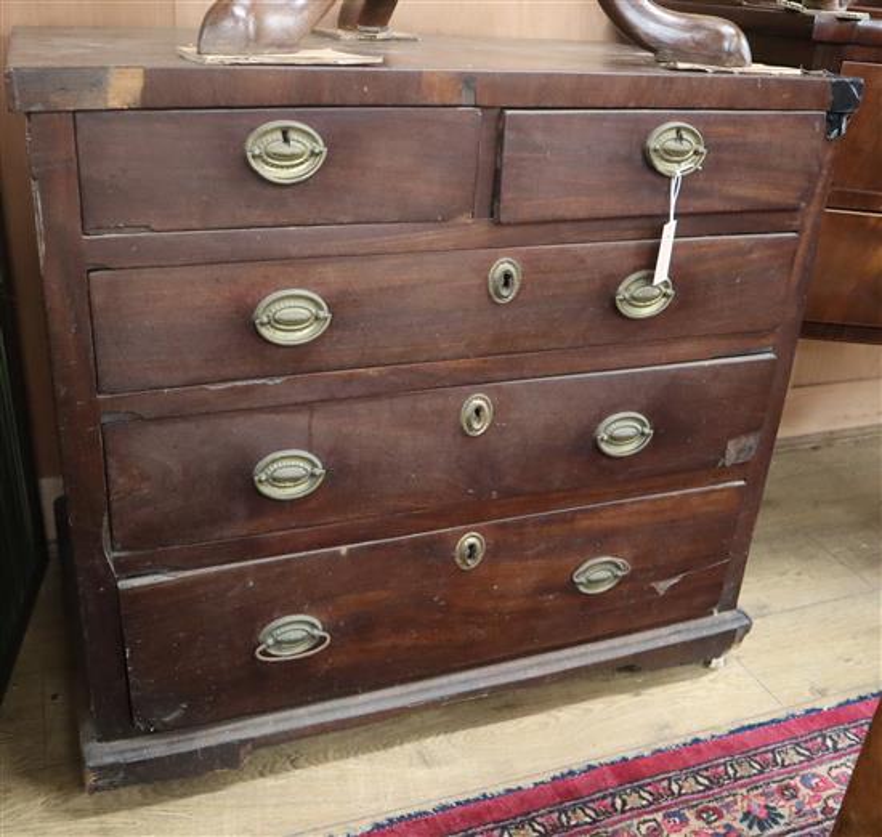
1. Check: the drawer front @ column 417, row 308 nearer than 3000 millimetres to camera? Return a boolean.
true
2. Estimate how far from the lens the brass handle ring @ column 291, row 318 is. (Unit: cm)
roughly 179.7 centimetres
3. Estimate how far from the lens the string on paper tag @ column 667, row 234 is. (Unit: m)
roughly 1.925 metres
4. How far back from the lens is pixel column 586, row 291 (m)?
roughly 1.941 metres
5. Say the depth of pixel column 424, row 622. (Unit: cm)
roughly 208.4 centimetres
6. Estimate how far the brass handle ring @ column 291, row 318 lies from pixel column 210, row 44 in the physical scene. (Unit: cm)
roughly 32.3 centimetres
